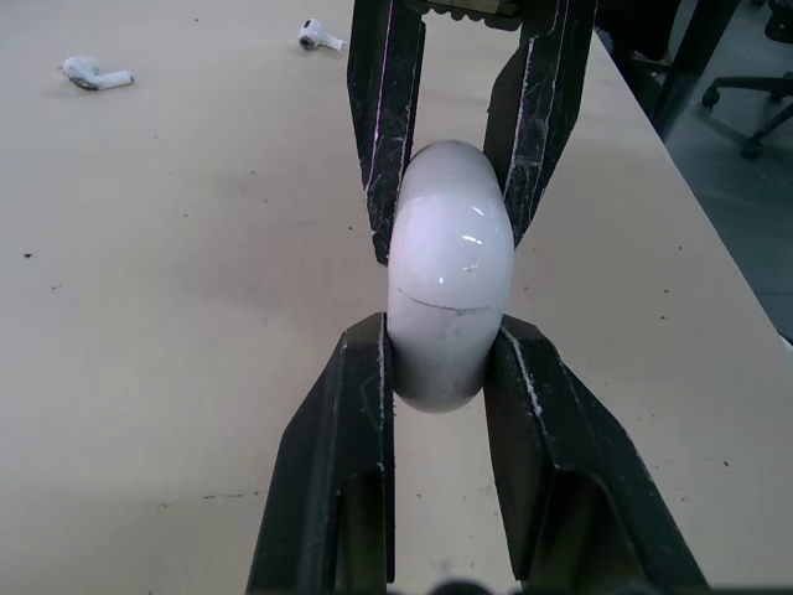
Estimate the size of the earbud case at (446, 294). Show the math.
True size ≈ 5.1 cm
Edge pixels: (429, 412), (468, 143)
Size in the image = √((468 - 429)² + (412 - 143)²) = 272 px
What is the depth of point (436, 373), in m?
0.08
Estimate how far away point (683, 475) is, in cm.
13.3
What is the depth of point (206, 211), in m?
0.19
